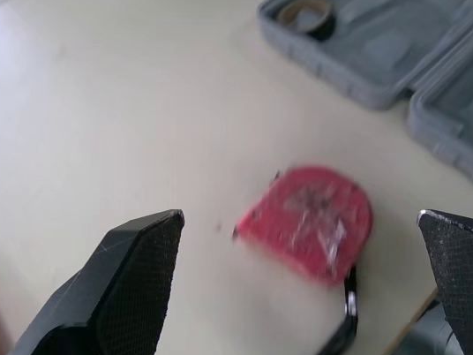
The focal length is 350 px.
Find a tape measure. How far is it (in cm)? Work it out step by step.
Position in the image: (309, 220)
Edges: (265, 193), (362, 247)
Apparent size = √((362 - 265)² + (247 - 193)²) = 111 px
True size ≈ 5.5 cm
Distance from the camera = focal length × true size / apparent size = 350 × 5.5 / 111 = 17.3 cm
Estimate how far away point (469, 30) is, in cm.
23.0
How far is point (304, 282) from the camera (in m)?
0.175
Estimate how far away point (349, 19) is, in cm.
24.0
